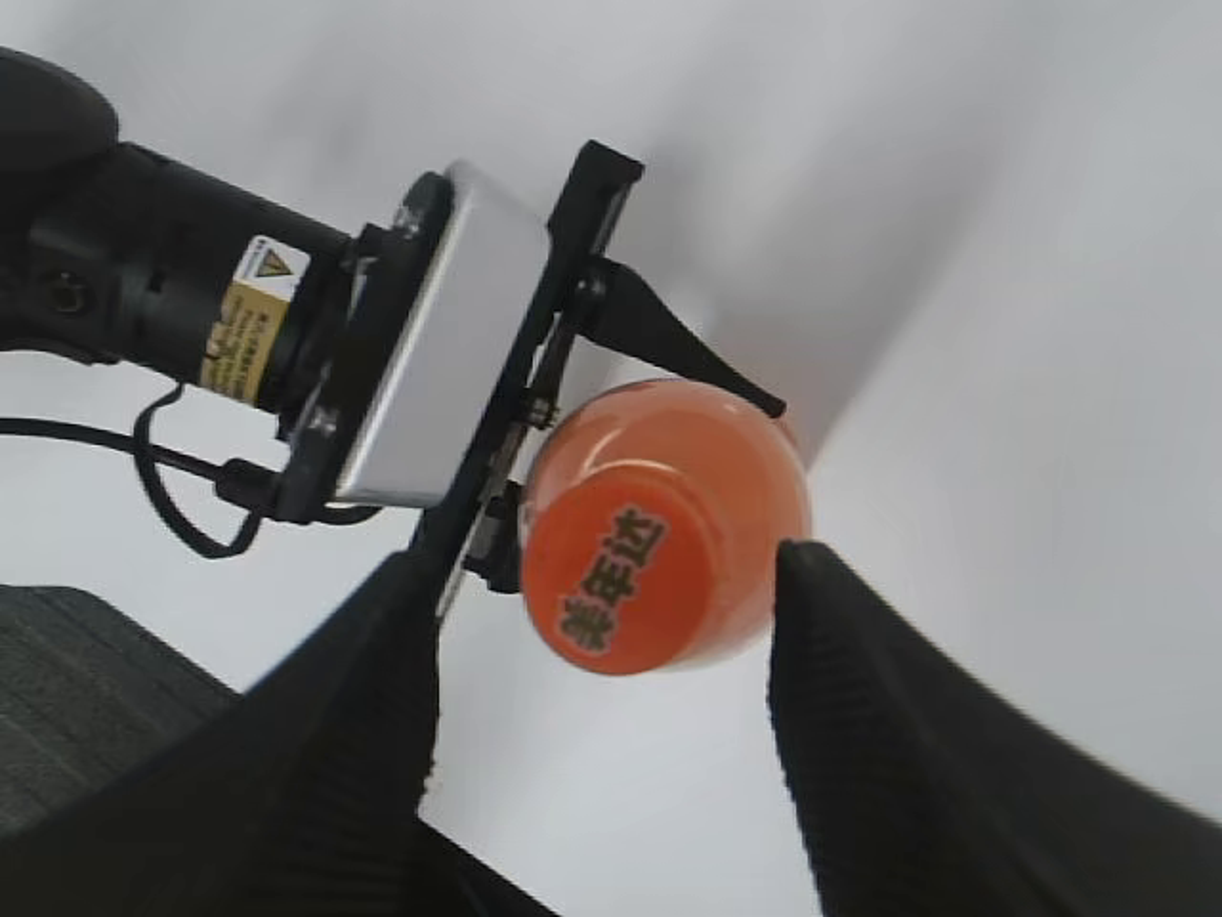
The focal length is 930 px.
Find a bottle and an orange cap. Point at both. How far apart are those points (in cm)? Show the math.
Bottle: pixel (663, 501), depth ≈ 13.4 cm
Orange cap: pixel (617, 562), depth ≈ 13.3 cm
Difference in the image plane ≈ 1.1 cm
Depth difference = 13.4 − 13.3 = 0.1 cm
Distance = √(difference in the image plane² + depth difference²) = √(1.1² + 0.1²) = 1.1 cm
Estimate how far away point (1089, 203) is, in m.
0.34
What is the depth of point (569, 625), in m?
0.14
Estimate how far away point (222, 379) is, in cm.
25.1
